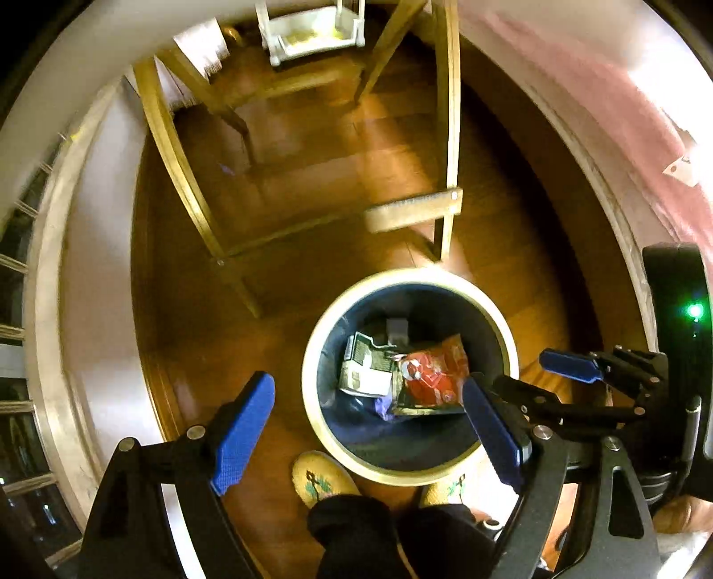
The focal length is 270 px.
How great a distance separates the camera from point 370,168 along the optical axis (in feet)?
1.933

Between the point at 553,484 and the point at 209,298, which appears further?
the point at 209,298

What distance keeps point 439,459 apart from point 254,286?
17.56 inches

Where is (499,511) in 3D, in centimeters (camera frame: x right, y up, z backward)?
(32.1, -49.8, -47.1)

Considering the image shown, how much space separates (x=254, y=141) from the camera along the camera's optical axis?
0.589m

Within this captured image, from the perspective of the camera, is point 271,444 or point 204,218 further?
point 271,444

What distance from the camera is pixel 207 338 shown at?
49.4cm

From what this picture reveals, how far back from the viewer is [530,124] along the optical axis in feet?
1.562

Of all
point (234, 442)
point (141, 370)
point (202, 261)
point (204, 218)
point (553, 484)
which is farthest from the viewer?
point (202, 261)

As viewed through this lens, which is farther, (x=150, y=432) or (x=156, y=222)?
(x=156, y=222)

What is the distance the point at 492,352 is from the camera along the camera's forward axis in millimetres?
310

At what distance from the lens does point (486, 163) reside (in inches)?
23.76

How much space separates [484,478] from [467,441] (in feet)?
1.063

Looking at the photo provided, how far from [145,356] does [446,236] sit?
2.145 feet

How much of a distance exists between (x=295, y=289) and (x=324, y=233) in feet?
0.581

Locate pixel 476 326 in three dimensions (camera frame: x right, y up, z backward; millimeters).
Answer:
(137, -26, -327)

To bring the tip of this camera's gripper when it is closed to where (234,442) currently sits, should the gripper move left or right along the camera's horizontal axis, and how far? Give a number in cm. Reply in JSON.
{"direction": "left", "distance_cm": 4.2}

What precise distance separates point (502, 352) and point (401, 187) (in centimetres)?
44.5

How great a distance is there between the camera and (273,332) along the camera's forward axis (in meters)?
0.506

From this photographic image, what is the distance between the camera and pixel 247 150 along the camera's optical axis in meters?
0.583

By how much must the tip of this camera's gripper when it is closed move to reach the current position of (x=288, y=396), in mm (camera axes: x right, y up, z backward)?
(-147, -137, -359)

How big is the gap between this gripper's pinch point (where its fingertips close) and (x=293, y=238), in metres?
0.290

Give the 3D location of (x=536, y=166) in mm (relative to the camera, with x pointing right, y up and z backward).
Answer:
(428, 351, -535)

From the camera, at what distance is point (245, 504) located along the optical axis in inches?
17.48

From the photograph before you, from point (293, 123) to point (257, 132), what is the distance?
0.332ft

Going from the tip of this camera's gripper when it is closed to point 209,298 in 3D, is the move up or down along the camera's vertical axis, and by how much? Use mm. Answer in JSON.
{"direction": "up", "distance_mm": 51}

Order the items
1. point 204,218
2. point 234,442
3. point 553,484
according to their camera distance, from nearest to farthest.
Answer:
point 553,484 < point 234,442 < point 204,218
